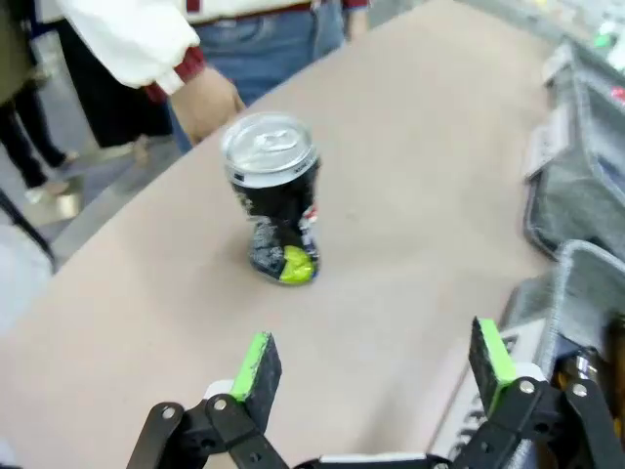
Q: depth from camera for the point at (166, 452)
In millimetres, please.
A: 76 mm
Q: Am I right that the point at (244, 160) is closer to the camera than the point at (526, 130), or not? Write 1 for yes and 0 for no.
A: 1
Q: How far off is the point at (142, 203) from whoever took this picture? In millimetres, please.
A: 323 mm
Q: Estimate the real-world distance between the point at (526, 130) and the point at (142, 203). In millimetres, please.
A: 503 mm
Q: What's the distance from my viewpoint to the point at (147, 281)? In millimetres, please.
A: 278 mm
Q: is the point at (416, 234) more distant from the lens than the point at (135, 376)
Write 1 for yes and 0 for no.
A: 1
